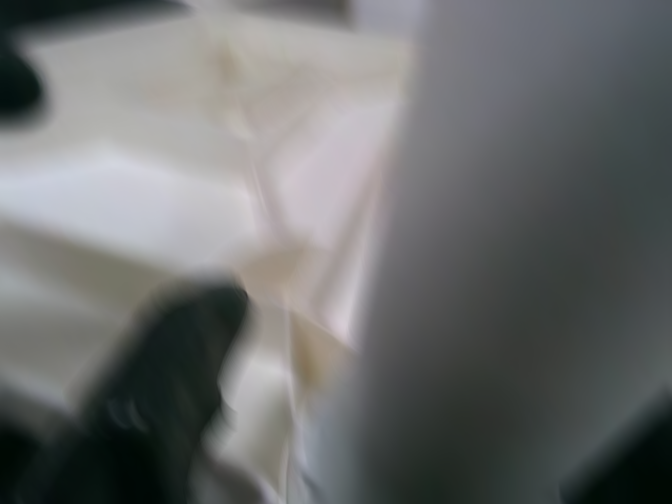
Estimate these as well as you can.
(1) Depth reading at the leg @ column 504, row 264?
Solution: Approximately 4.4 cm.
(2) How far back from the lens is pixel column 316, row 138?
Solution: Approximately 29.6 cm.
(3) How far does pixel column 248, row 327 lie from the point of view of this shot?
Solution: Approximately 8.9 cm.
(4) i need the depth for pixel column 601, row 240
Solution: Approximately 4.1 cm.
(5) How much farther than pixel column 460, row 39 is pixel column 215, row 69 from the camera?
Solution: Approximately 34.7 cm.
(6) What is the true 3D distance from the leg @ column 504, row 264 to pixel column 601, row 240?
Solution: Approximately 0.9 cm.
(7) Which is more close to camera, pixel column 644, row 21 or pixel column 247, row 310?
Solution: Pixel column 644, row 21.
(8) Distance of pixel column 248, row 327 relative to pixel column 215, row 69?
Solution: Approximately 36.0 cm.
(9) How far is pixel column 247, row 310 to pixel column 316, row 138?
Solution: Approximately 22.6 cm.
